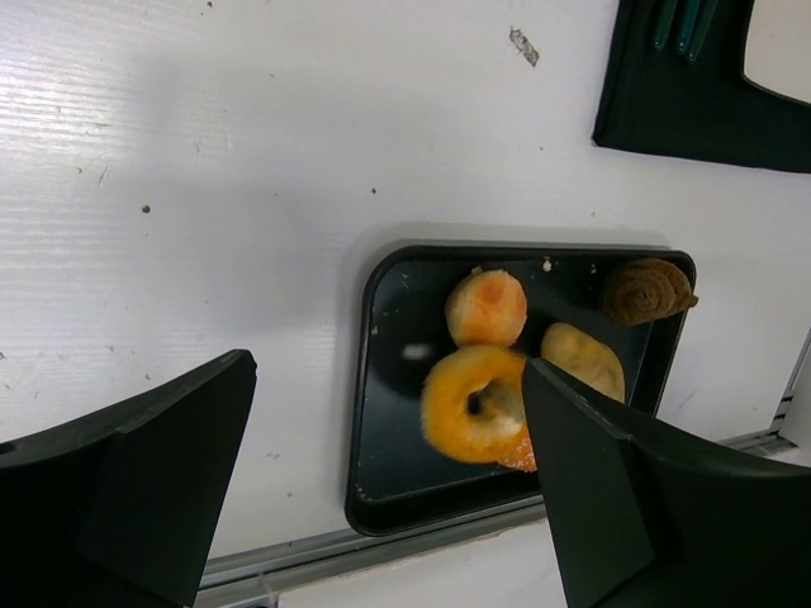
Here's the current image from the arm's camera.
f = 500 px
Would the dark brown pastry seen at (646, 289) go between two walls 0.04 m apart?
no

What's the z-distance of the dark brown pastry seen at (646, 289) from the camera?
40.7 cm

